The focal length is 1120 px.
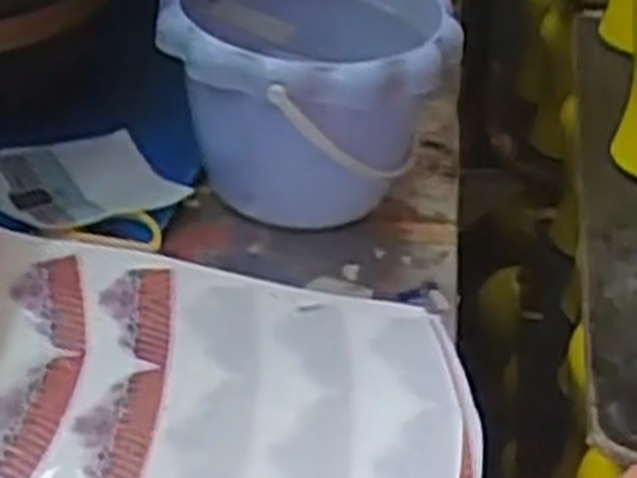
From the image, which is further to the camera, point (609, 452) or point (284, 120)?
point (609, 452)

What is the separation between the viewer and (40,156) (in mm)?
635

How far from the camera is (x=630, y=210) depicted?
0.82m

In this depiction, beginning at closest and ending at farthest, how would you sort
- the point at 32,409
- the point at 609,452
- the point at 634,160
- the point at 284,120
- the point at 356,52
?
the point at 32,409 → the point at 284,120 → the point at 609,452 → the point at 356,52 → the point at 634,160

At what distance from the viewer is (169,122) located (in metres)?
0.64

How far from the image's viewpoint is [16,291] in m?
0.54

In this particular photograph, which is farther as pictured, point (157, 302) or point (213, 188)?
point (213, 188)

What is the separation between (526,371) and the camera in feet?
3.77

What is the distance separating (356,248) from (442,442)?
0.14 meters

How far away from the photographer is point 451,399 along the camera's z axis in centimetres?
51.9

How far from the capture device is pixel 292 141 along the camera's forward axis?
0.56 meters

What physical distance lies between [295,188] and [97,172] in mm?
141

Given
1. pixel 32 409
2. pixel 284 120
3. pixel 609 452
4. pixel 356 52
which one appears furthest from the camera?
pixel 356 52

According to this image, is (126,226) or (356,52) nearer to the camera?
(126,226)

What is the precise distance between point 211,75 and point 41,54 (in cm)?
14.0

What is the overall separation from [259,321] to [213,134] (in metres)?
0.10

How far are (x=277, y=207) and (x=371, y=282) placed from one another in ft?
0.23

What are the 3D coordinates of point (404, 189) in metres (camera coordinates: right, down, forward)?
(0.051, -0.029, 0.663)

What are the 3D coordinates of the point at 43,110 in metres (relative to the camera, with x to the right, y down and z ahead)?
(-0.162, -0.076, 0.660)

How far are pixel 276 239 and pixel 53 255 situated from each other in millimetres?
121

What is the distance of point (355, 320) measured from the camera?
22.10 inches

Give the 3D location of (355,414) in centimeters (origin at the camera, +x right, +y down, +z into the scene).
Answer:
(1.7, 7.9, 50.6)

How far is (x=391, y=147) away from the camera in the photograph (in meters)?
0.57
